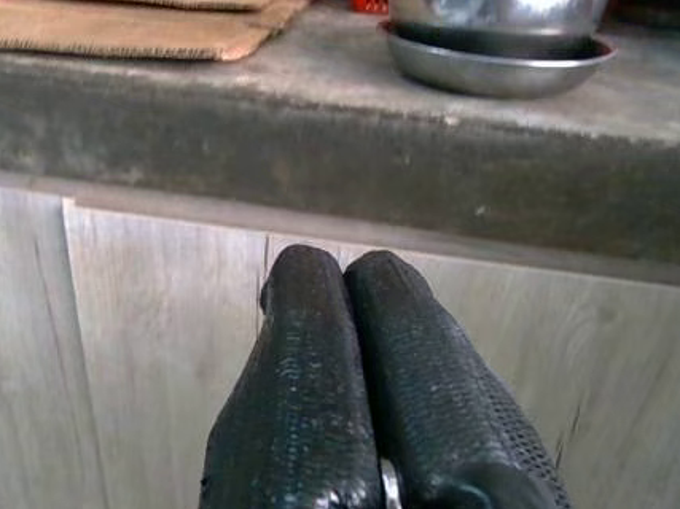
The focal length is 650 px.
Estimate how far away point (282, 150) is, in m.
0.41
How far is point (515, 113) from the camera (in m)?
0.39
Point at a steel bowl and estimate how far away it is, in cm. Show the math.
Location: (518, 15)
Endpoints: (388, 3), (599, 22)
Size in the image = √((599 - 388)² + (22 - 3)²) = 212 px
Real size ≈ 13.5 cm
Depth = focal length × real size / size in the image = 650 × 13.5 / 212 = 41.4 cm
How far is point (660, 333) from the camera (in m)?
0.41
